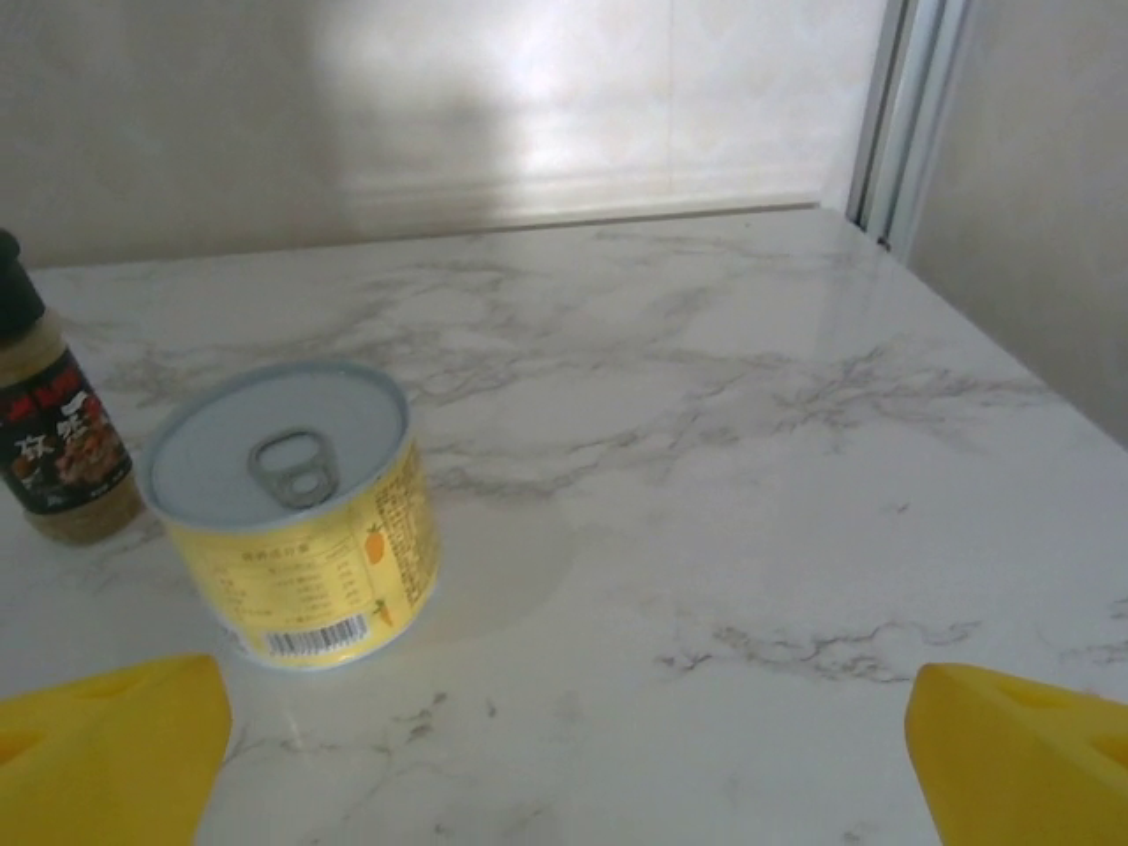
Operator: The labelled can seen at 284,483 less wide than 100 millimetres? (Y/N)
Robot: Y
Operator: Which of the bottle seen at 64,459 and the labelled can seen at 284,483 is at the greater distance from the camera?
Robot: The more distant is the bottle.
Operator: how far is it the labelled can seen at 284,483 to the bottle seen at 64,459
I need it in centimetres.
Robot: About 10.7 centimetres.
